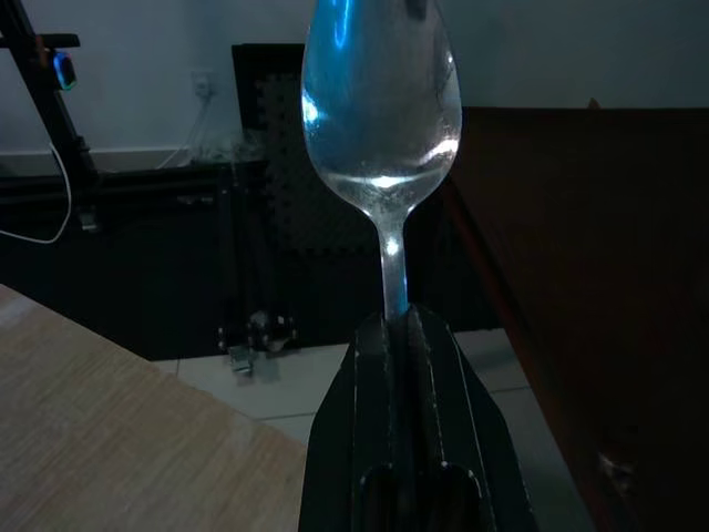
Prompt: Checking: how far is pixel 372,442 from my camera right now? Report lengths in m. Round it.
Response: 0.07

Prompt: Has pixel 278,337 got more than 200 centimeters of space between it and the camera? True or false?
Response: False

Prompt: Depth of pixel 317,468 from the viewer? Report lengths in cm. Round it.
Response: 7

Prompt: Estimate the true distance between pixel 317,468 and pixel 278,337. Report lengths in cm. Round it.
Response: 93

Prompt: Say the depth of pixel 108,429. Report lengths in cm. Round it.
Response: 25

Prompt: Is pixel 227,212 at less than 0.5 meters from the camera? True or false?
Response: False

